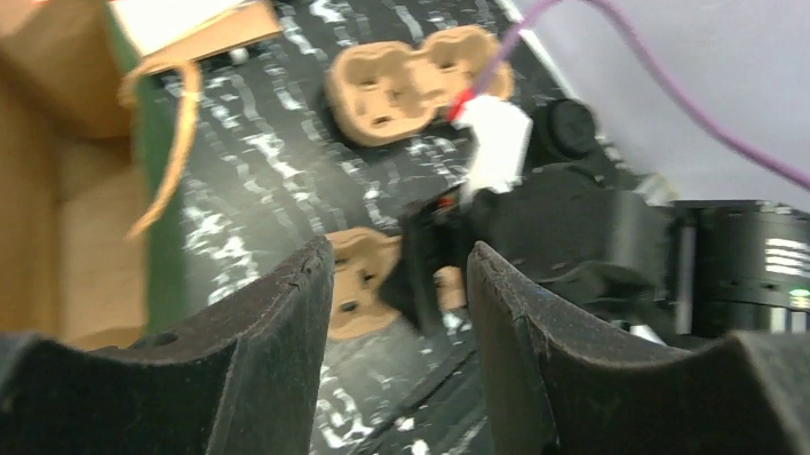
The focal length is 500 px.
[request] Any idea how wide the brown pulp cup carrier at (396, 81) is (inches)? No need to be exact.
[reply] 4
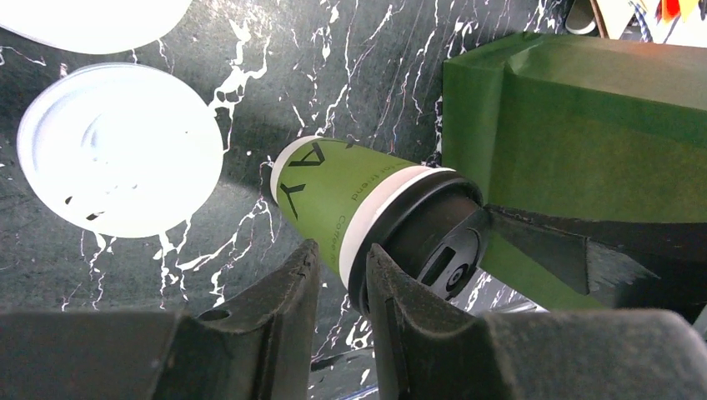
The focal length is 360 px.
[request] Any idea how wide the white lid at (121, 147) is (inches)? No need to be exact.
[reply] 3
